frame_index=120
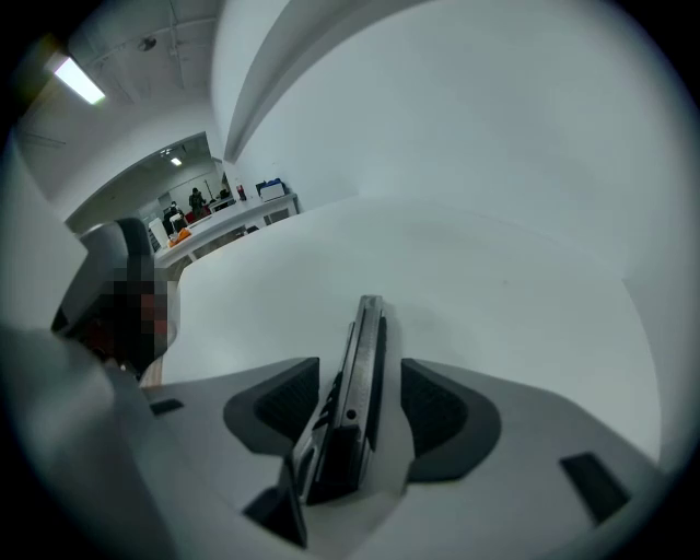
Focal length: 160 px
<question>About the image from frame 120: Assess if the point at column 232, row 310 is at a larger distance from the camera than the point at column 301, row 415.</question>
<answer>yep</answer>
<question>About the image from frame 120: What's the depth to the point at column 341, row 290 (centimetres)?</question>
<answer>19.2 centimeters</answer>
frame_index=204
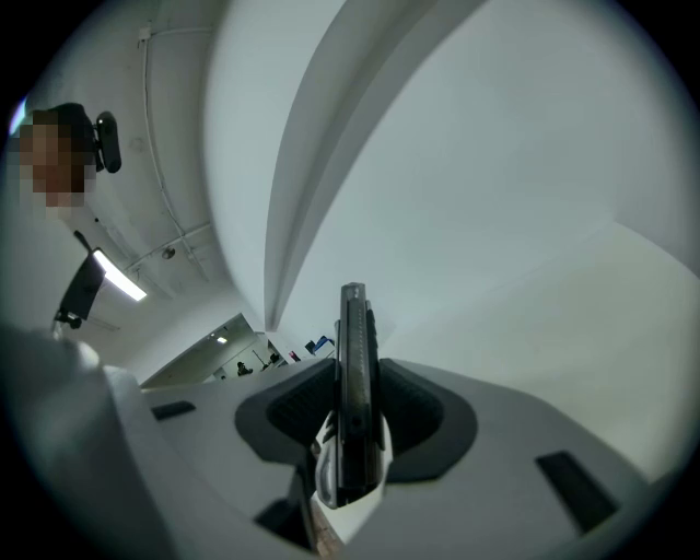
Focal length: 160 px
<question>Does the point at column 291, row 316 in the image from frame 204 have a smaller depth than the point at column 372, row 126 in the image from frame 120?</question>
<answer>nope</answer>
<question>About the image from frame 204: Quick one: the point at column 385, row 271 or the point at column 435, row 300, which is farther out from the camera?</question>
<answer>the point at column 385, row 271</answer>
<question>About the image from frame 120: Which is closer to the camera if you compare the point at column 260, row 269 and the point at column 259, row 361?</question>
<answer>the point at column 259, row 361</answer>
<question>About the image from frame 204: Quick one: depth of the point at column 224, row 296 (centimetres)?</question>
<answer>282.3 centimeters</answer>
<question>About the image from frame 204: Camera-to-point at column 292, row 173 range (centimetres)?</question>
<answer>50.9 centimeters</answer>
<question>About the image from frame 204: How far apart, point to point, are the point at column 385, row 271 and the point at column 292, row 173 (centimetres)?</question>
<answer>48.2 centimeters</answer>
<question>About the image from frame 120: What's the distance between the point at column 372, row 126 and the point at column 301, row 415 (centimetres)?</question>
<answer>60.3 centimeters</answer>
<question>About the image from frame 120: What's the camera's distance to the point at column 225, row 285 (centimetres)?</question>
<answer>23.7 centimeters</answer>
